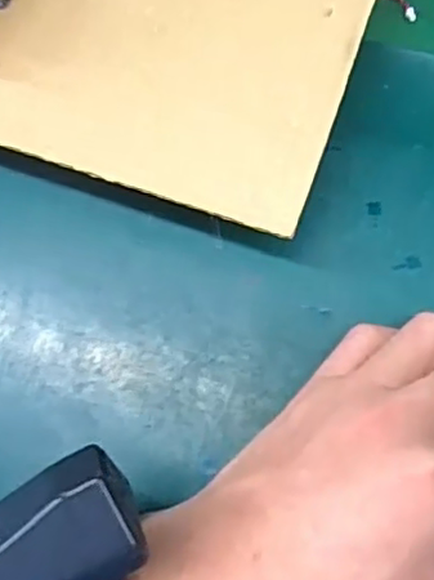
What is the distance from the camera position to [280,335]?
0.307 metres

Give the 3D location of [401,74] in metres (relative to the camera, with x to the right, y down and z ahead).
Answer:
(0.082, -0.097, 0.316)

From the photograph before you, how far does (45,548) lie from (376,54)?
0.239 m

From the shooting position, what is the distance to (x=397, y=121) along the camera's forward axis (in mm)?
312

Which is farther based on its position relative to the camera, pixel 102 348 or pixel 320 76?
pixel 102 348

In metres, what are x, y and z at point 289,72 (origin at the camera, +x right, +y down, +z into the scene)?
(0.027, -0.082, 0.269)

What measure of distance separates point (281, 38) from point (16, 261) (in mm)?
148

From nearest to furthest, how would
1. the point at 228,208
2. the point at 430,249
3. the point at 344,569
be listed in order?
1. the point at 344,569
2. the point at 228,208
3. the point at 430,249

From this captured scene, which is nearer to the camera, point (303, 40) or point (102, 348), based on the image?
point (303, 40)

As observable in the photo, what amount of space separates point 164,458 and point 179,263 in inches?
3.11

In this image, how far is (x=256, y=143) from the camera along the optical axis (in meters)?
0.263

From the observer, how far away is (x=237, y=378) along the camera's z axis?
304mm

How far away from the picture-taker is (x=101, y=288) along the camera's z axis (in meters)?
0.317

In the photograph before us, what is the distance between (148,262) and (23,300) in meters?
0.055

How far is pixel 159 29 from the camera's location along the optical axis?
0.905 ft

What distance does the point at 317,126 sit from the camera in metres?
0.262

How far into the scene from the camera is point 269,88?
0.268 m

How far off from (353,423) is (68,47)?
175mm

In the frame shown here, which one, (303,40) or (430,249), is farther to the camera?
(430,249)

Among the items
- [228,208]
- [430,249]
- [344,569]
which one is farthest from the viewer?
[430,249]

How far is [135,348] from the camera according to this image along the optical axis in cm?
30.9

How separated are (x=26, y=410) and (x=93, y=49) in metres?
0.147

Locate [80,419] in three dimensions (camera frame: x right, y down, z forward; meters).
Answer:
(-0.055, 0.052, 0.307)
